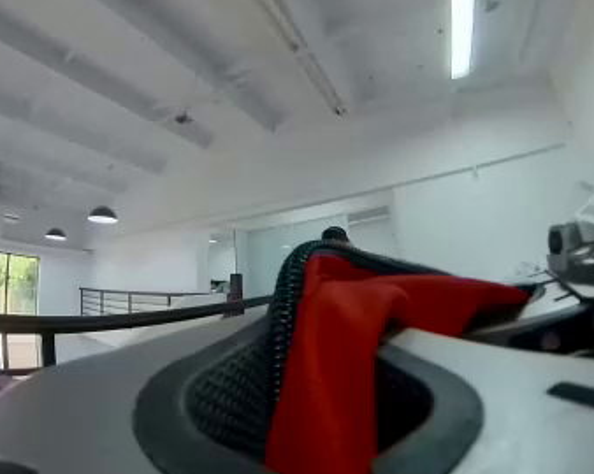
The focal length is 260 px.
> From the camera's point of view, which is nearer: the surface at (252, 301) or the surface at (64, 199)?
The surface at (252, 301).
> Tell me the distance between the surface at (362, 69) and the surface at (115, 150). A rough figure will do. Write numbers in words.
Four hundred fifty-one centimetres.
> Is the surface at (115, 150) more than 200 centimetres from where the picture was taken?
Yes.
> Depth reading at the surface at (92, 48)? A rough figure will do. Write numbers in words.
Two hundred fifteen centimetres.
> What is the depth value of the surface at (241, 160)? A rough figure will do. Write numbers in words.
Four hundred thirty-four centimetres.
